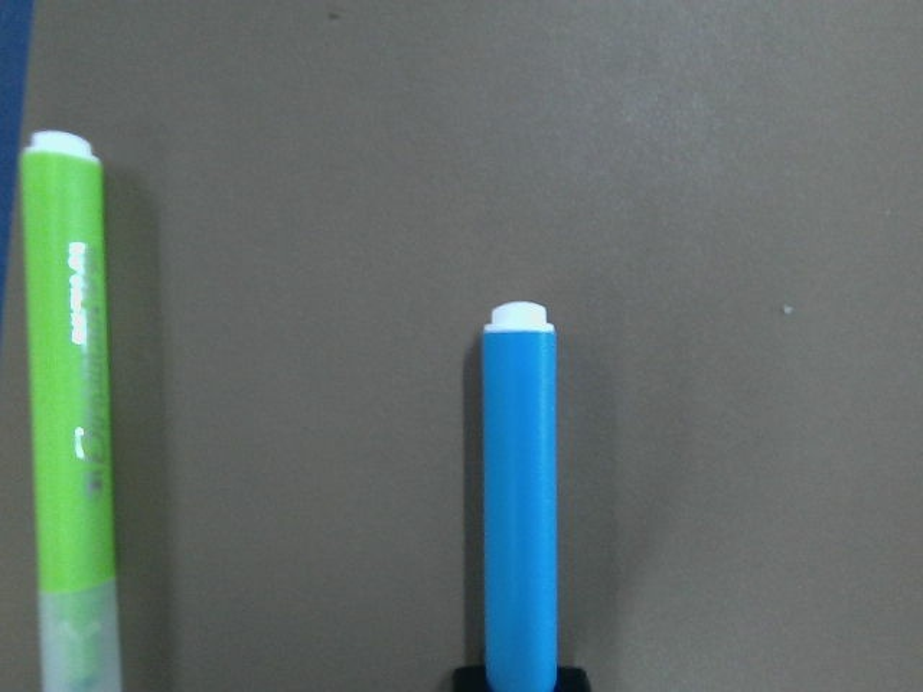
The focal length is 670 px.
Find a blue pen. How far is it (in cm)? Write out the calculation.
Location: (521, 483)
Edge pixels: (485, 496), (555, 496)
Apparent size = 555 - 485 = 70 px
Actual size ≈ 1.5 cm
Distance = focal length × actual size / apparent size = 670 × 1.5 / 70 = 14.4 cm
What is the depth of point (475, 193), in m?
0.16
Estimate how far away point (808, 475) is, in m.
0.16
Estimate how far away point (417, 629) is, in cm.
15.5
